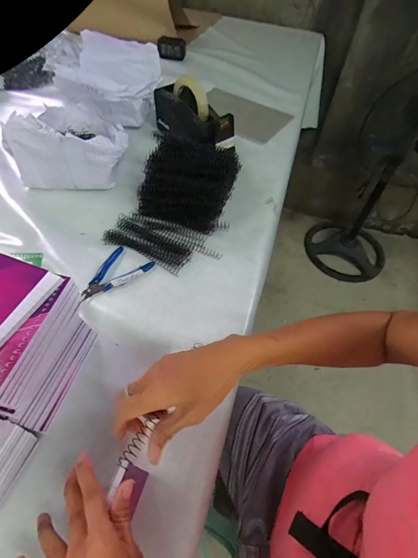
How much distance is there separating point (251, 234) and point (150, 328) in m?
0.26

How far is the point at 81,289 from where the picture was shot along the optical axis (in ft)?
1.54

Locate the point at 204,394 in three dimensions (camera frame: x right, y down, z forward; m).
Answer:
(-0.004, 0.109, 0.293)

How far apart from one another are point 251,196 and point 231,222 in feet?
0.28

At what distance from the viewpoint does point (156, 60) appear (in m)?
0.76

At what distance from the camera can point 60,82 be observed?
0.67m

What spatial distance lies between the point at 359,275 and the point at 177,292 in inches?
56.86

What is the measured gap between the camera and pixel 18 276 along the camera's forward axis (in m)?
0.32

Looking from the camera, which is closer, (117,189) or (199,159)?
(199,159)

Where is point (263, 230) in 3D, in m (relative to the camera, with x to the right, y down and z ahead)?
(0.102, -0.090, 0.576)

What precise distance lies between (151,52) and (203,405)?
0.82 meters

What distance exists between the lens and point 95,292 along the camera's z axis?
1.514 feet

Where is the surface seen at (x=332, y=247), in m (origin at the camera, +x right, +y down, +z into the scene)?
(0.667, -0.170, 1.660)

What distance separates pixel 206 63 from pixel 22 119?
0.72 metres

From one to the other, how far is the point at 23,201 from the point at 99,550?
58.7cm

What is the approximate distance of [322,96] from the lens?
4.863 ft

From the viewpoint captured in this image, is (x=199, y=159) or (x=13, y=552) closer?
(x=13, y=552)

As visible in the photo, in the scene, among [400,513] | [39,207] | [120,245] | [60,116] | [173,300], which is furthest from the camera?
[60,116]

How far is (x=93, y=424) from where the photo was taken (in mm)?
364

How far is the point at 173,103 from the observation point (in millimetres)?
691

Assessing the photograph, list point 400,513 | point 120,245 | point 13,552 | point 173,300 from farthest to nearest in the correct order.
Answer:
point 120,245 > point 173,300 > point 13,552 > point 400,513

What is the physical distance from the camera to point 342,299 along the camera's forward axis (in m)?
1.57

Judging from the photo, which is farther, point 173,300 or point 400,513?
point 173,300
